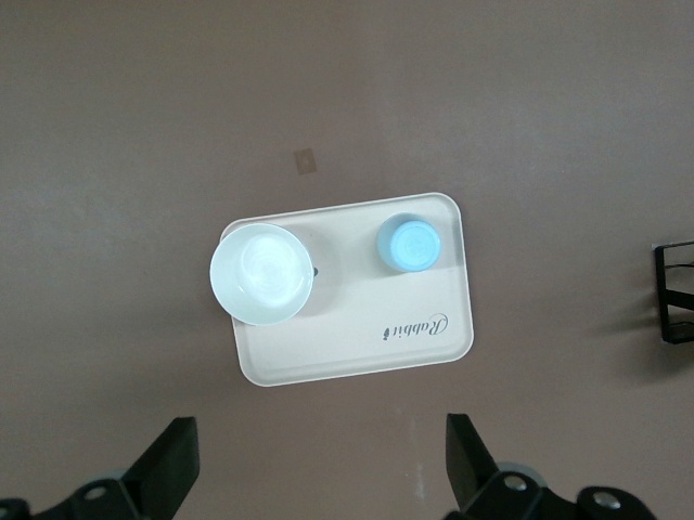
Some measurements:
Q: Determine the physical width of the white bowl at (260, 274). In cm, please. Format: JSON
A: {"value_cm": 12.1}
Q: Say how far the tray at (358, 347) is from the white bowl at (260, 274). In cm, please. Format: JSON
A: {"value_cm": 15.8}
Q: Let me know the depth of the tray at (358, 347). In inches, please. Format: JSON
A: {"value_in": 21.7}
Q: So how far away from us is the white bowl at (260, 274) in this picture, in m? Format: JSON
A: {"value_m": 0.526}
